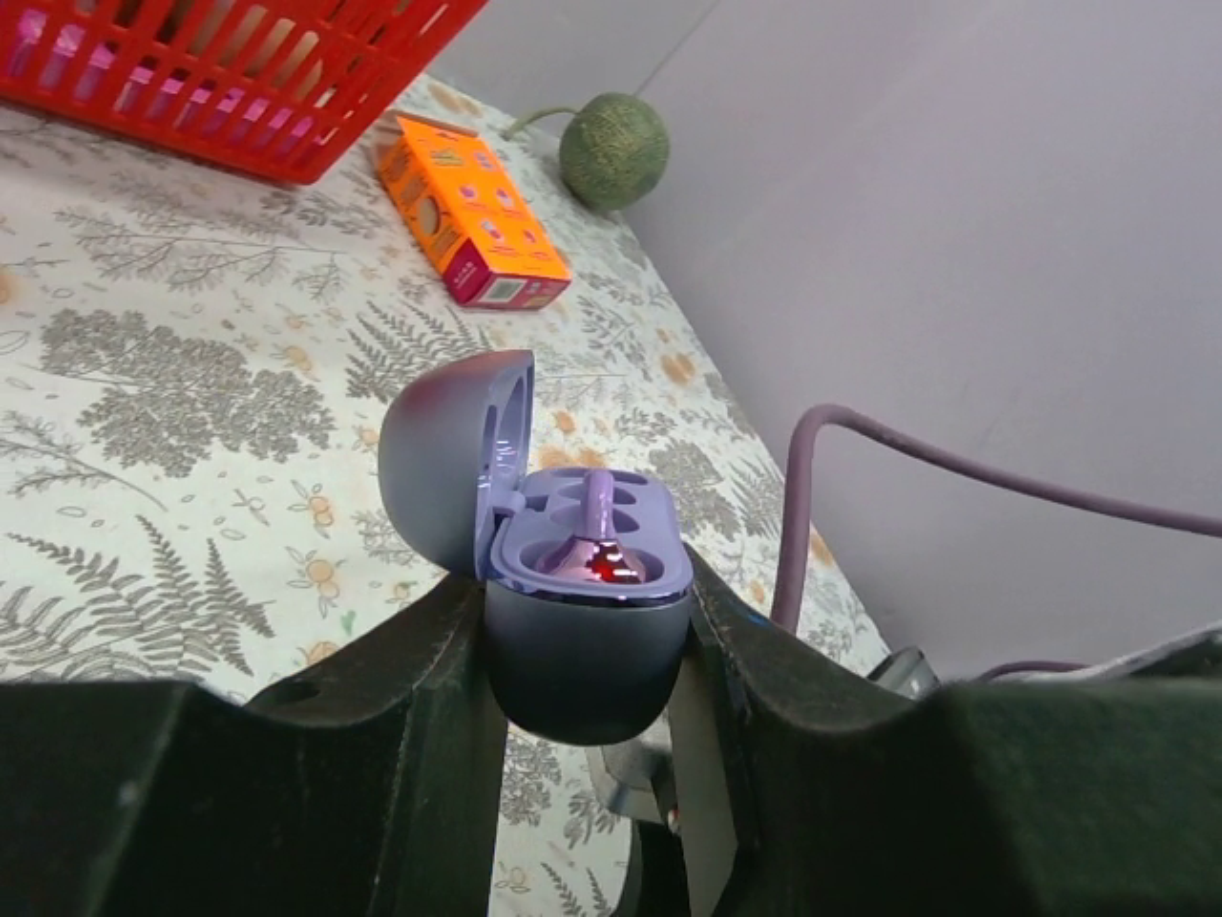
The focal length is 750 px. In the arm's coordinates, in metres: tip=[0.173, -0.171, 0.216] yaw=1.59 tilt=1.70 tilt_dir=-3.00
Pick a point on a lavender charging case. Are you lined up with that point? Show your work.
Lavender charging case: pixel (583, 654)
Going straight down, the gripper lands at: (172, 856)
Gap right in the picture ≈ -0.022 m (measured in the arm's xy plane; from this camera angle, the point appears right of the landing spot)
Gap up in the picture ≈ -0.047 m (measured in the arm's xy plane; from this camera angle, the point appears above the landing spot)
Picture right, in the arm's axes = (cos(yaw), sin(yaw)) = (cos(1.59), sin(1.59)) = (-0.019, 1.000)
Picture up, in the arm's axes = (-sin(yaw), cos(yaw)) = (-1.000, -0.019)
Move = gap right · picture right + gap up · picture up = -0.022 · (-0.019, 1.000) + (-0.047) · (-1.000, -0.019) = (0.047, -0.021) m
Goal = tip + move = (0.173, -0.171) + (0.047, -0.021) = (0.220, -0.192) m
Distance to move = √(0.047² + (-0.021)²) = 0.051 m
Lined up (within 0.02 m)? 0.051 ≥ 0.02, so no
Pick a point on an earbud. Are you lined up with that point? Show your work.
Earbud: pixel (592, 554)
Going straight down, the gripper lands at: (172, 856)
Gap right in the picture ≈ -0.025 m (measured in the arm's xy plane; from this camera angle, the point appears right of the landing spot)
Gap up in the picture ≈ -0.035 m (measured in the arm's xy plane; from this camera angle, the point appears above the landing spot)
Picture right, in the arm's axes = (cos(yaw), sin(yaw)) = (cos(1.59), sin(1.59)) = (-0.019, 1.000)
Picture up, in the arm's axes = (-sin(yaw), cos(yaw)) = (-1.000, -0.019)
Move = gap right · picture right + gap up · picture up = -0.025 · (-0.019, 1.000) + (-0.035) · (-1.000, -0.019) = (0.035, -0.024) m
Goal = tip + move = (0.173, -0.171) + (0.035, -0.024) = (0.208, -0.195) m
Distance to move = √(0.035² + (-0.024)²) = 0.042 m
Lined up (within 0.02 m)? 0.042 ≥ 0.02, so no
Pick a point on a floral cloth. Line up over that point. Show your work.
Floral cloth: pixel (214, 333)
Going straight down, the gripper lands at: (172, 856)
Gap right in the picture ≈ -0.084 m (measured in the arm's xy plane; from this camera angle, the point appears right of the landing spot)
Gap up in the picture ≈ 0.228 m
Picture right, in the arm's axes = (cos(yaw), sin(yaw)) = (cos(1.59), sin(1.59)) = (-0.019, 1.000)
Picture up, in the arm's axes = (-sin(yaw), cos(yaw)) = (-1.000, -0.019)
Move = gap right · picture right + gap up · picture up = -0.084 · (-0.019, 1.000) + 0.228 · (-1.000, -0.019) = (-0.226, -0.088) m
Goal = tip + move = (0.173, -0.171) + (-0.226, -0.088) = (-0.053, -0.259) m
Distance to move = √((-0.226)² + (-0.088)²) = 0.243 m
Lined up to begin with (within 0.02 m)? 0.243 ≥ 0.02, so no
